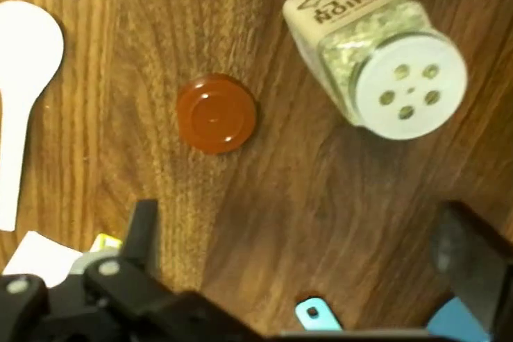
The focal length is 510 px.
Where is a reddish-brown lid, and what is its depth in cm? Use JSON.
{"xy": [216, 114], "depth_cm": 28.1}
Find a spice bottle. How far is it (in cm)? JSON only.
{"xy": [341, 28], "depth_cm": 20.1}
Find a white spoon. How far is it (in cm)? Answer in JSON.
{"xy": [21, 65], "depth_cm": 26.6}
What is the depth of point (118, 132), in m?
0.297
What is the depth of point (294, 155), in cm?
31.2
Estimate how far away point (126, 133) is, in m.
0.297
